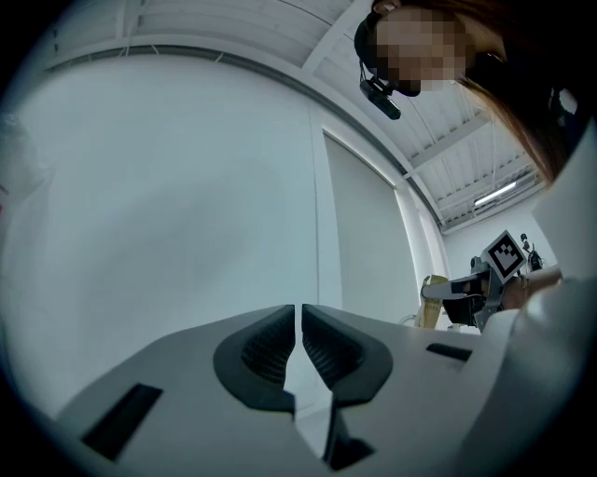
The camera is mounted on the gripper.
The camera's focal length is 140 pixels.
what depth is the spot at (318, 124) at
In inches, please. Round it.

Somewhere near 33 inches.

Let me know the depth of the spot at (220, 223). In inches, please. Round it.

The camera is 12 inches from the spot at (220, 223).

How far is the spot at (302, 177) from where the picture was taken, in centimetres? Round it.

Depth: 53 centimetres.

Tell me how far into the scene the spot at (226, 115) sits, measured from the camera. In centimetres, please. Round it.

Maybe 44 centimetres.

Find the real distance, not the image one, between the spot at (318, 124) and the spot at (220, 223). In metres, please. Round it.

Looks like 0.98 metres.

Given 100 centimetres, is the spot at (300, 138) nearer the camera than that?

Yes.

